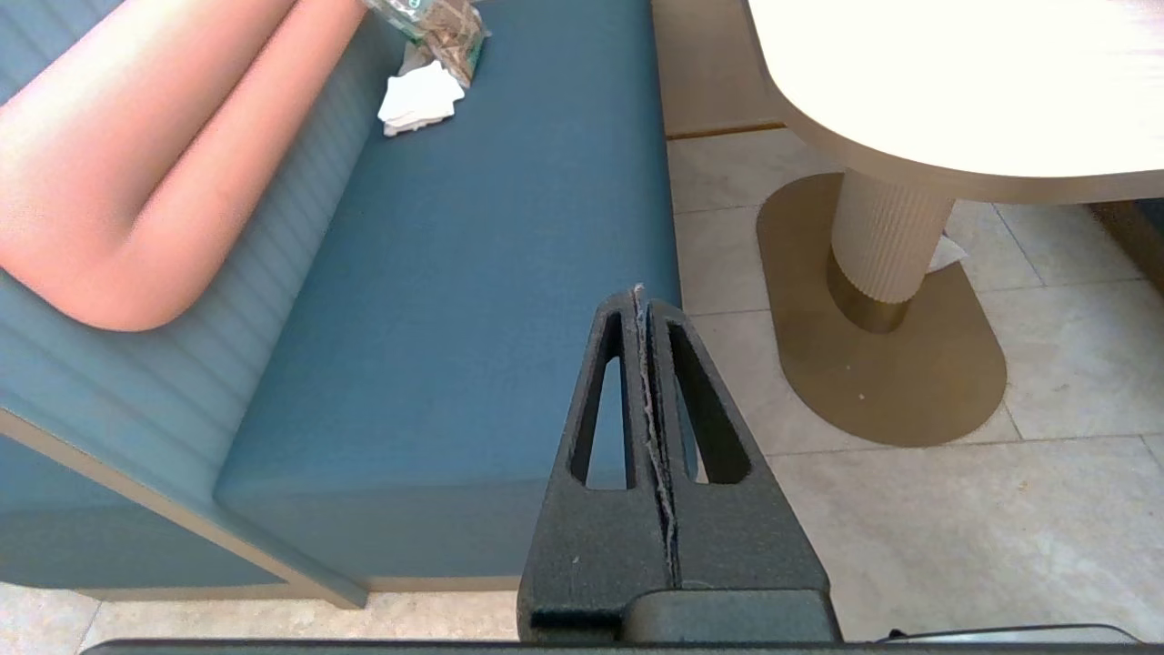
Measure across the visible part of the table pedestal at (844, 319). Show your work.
True span ≈ 44.9 cm
Opposite edges: (777, 342), (967, 280)
Apparent span = sqrt((967 - 777)^2 + (342 - 280)^2) = 200 px
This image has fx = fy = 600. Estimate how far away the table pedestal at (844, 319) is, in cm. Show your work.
Depth = focal length * true span / apparent span = 600 * 44.9 / 200 = 134.7 cm
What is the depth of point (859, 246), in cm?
114.7
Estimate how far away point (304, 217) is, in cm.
87.7
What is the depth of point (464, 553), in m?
0.792
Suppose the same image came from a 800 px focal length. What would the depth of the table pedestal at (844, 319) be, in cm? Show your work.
Depth = focal length * true span / apparent span = 800 * 44.9 / 200 = 179.6 cm
